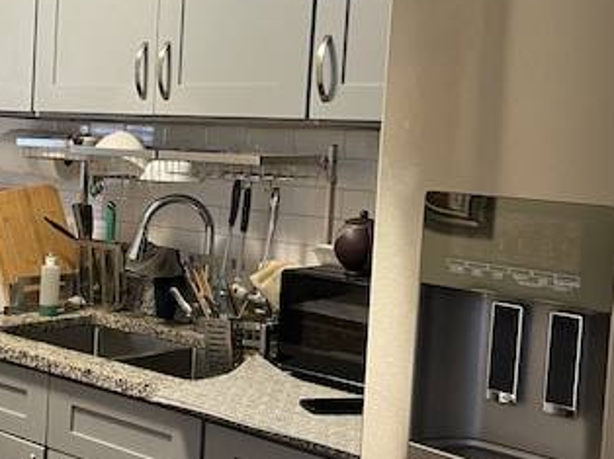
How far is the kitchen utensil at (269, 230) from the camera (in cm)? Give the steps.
Endpoints: (276, 185), (265, 264)
Actual size ≈ 21.0 cm
Size in the image = √((276 - 265)² + (264 - 185)²) = 80 px
Focal length ≈ 960 px
Depth = focal length × actual size / size in the image = 960 × 21.0 / 80 = 252.0 cm
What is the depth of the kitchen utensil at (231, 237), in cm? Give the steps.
Endpoints: (240, 178), (224, 284)
Actual size ≈ 28.9 cm
Size in the image = √((240 - 224)² + (284 - 178)²) = 107 px
Depth = focal length × actual size / size in the image = 960 × 28.9 / 107 = 259.3 cm
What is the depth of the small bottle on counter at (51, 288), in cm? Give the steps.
Endpoints: (52, 254), (48, 315)
Actual size ≈ 16.6 cm
Size in the image = √((52 - 48)² + (315 - 254)²) = 61 px
Depth = focal length × actual size / size in the image = 960 × 16.6 / 61 = 261.2 cm
